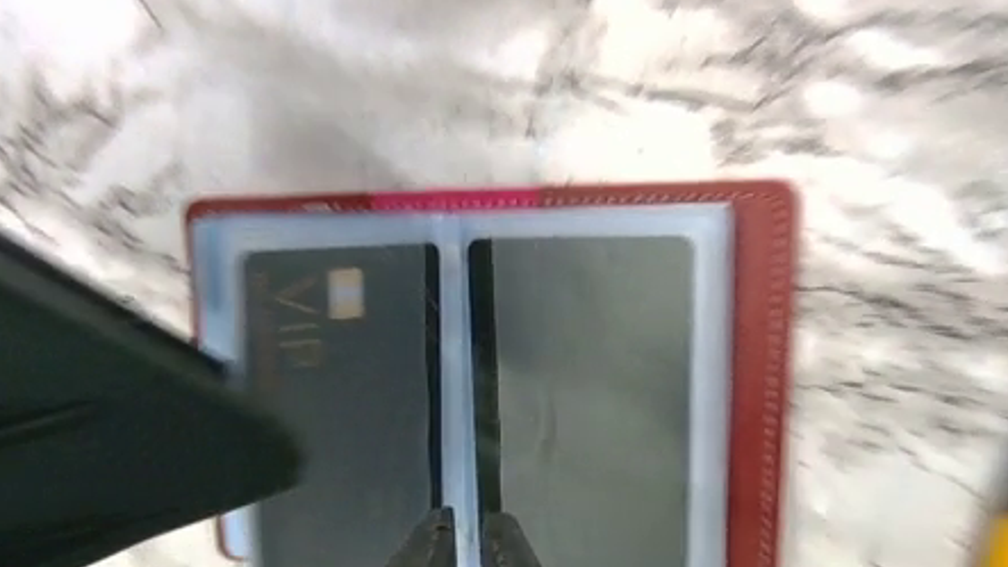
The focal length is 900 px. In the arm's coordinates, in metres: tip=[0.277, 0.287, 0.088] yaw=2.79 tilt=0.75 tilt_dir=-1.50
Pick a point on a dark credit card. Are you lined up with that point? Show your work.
Dark credit card: pixel (581, 319)
Where the gripper would land, going straight down: (593, 438)
Offset right in the image ≈ -0.003 m
Offset up in the image ≈ 0.030 m
Image right, in the arm's axes = (cos(yaw), sin(yaw)) = (cos(2.79), sin(2.79)) = (-0.939, 0.344)
Image up, in the arm's axes = (-sin(yaw), cos(yaw)) = (-0.344, -0.939)
Move = offset right × image right + offset up × image up = -0.003 × (-0.939, 0.344) + 0.030 × (-0.344, -0.939) = (-0.008, -0.029) m
New position = tip + move = (0.277, 0.287) + (-0.008, -0.029) = (0.269, 0.258) m
Length of the move = √((-0.008)² + (-0.029)²) = 0.030 m
Lined up (within 0.02 m)? 0.030 ≥ 0.02, so no
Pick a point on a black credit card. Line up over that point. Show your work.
Black credit card: pixel (340, 319)
Where the gripper would land, going straight down: (593, 438)
Offset right in the image ≈ -0.060 m
Offset up in the image ≈ 0.029 m
Image right, in the arm's axes = (cos(yaw), sin(yaw)) = (cos(2.79), sin(2.79)) = (-0.939, 0.344)
Image up, in the arm's axes = (-sin(yaw), cos(yaw)) = (-0.344, -0.939)
Move = offset right × image right + offset up × image up = -0.060 × (-0.939, 0.344) + 0.029 × (-0.344, -0.939) = (0.046, -0.048) m
New position = tip + move = (0.277, 0.287) + (0.046, -0.048) = (0.323, 0.239) m
Length of the move = √(0.046² + (-0.048)²) = 0.066 m
Lined up to begin with (within 0.02 m)? 0.066 ≥ 0.02, so no
